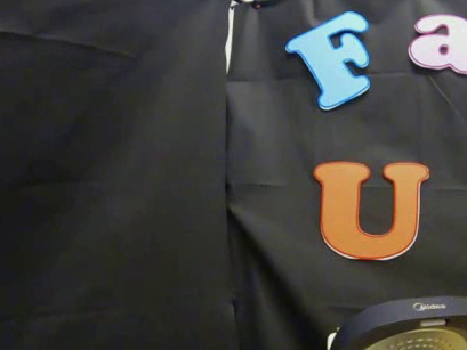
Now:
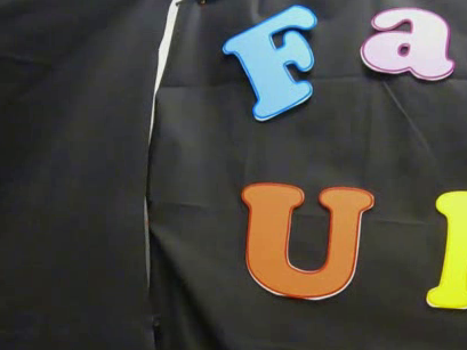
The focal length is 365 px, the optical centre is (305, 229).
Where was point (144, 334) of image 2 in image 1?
[222, 305]
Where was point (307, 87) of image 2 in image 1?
[365, 81]
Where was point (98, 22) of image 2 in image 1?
[173, 20]
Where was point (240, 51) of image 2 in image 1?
[302, 50]
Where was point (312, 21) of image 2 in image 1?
[364, 25]
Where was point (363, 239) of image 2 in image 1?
[423, 205]
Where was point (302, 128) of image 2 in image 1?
[361, 115]
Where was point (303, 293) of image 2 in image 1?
[373, 255]
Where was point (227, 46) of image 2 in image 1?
[290, 45]
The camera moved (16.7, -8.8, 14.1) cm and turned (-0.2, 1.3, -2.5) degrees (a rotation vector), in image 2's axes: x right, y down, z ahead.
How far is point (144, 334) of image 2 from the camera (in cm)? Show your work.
Match in image 1: (222, 305)
Lens distortion: too large to triangulate
Estimated depth ≈ 91.9 cm
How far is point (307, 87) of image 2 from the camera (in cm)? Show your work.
Match in image 1: (365, 81)
Lens distortion: too large to triangulate
Estimated depth ≈ 83.5 cm
